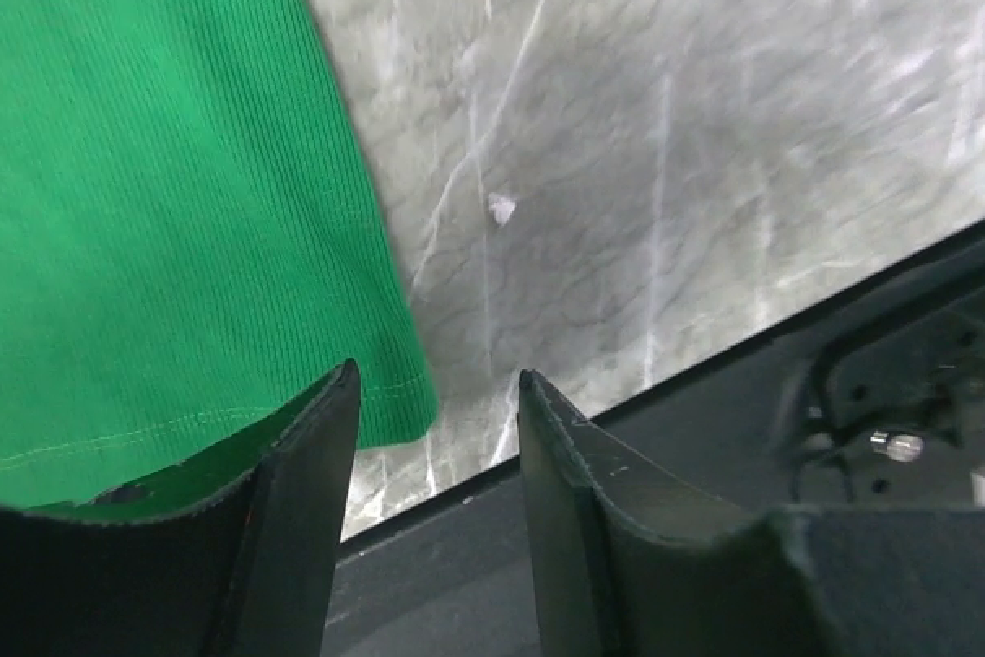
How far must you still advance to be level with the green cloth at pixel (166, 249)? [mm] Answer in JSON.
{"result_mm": 30}
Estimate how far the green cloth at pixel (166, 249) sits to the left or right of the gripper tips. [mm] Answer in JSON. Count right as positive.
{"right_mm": -69}
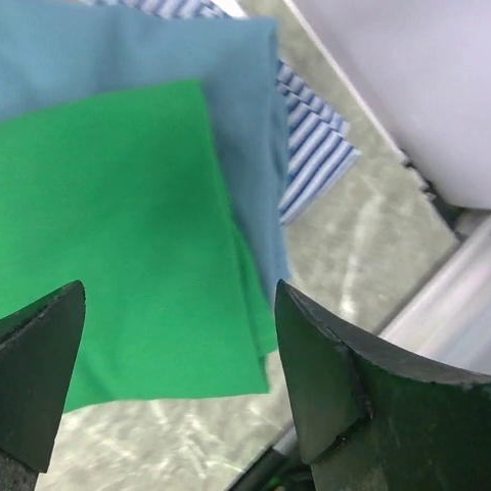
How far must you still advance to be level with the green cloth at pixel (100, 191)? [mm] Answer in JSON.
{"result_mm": 61}
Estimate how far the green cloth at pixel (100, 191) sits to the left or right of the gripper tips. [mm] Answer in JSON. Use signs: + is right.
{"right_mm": -39}
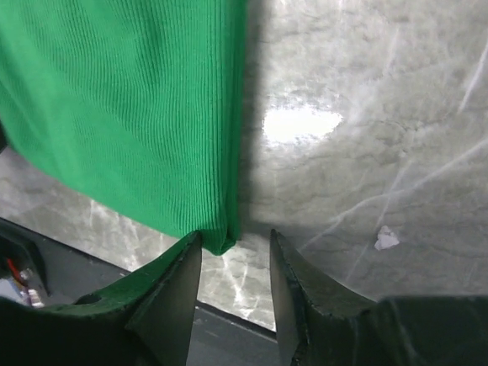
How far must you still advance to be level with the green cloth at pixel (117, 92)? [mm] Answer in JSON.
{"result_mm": 48}
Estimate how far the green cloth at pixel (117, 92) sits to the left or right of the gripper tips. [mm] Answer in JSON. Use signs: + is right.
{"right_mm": -52}
